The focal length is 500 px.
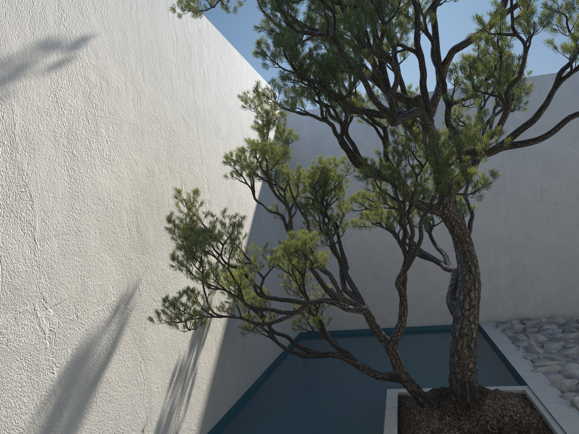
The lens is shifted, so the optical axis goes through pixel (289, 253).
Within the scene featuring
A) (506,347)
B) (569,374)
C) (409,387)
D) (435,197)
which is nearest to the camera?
(435,197)

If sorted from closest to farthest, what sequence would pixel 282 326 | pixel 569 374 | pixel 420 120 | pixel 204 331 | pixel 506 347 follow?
pixel 420 120
pixel 204 331
pixel 569 374
pixel 506 347
pixel 282 326

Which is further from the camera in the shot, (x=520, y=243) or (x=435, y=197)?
(x=520, y=243)

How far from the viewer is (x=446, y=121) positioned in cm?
267

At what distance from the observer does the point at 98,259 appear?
7.44 feet

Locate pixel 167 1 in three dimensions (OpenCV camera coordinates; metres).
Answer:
(-0.79, -1.63, 3.24)

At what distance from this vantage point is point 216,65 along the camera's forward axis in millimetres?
4058

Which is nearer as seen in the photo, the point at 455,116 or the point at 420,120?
the point at 420,120

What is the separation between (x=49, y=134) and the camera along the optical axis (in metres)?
2.01

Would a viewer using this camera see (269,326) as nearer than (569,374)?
Yes

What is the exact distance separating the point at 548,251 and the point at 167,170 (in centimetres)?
455

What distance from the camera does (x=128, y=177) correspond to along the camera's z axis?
2.57 metres

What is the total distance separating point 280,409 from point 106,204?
6.95 feet

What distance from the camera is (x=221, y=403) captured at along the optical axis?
3554 millimetres

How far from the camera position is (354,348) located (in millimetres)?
5396

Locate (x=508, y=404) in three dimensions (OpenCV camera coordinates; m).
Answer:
(1.34, 0.93, 3.08)

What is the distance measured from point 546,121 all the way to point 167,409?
16.7ft

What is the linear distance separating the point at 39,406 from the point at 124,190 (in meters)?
1.12

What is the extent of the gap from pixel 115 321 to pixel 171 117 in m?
1.41

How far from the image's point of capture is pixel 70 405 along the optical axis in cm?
200

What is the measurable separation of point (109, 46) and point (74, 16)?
0.27 m

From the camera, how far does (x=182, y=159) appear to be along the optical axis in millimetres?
3254

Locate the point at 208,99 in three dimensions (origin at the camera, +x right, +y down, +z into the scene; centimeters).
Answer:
(-62, -118, 383)
